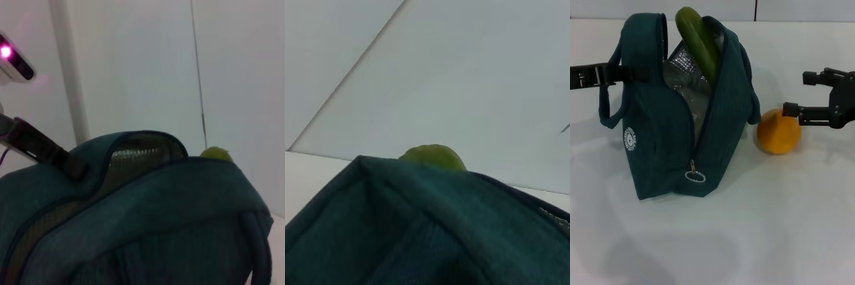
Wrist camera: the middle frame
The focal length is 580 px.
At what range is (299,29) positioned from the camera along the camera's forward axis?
0.409 meters

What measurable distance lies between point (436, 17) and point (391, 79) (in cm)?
6.9

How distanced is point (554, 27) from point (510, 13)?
0.073 meters

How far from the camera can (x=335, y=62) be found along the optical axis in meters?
0.453

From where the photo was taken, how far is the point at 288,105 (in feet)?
1.517

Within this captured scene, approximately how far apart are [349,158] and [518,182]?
0.329m

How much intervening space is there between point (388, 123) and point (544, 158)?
32.2cm

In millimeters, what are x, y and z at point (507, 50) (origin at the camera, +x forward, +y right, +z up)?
(557, 76, 88)

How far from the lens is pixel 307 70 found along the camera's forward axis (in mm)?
444

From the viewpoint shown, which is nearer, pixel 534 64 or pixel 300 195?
pixel 300 195

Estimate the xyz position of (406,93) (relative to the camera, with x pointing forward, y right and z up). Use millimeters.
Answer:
(530, -19, 45)

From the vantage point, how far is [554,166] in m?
0.839

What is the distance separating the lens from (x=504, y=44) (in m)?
0.546

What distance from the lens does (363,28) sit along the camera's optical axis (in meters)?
0.439

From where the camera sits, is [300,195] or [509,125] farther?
[509,125]

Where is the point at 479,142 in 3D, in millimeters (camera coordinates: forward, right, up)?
(673, 60, 0)

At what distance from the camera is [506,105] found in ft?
2.087

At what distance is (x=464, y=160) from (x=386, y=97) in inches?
7.88

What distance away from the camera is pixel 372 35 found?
45.0 centimetres

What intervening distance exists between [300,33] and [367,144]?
17.4cm
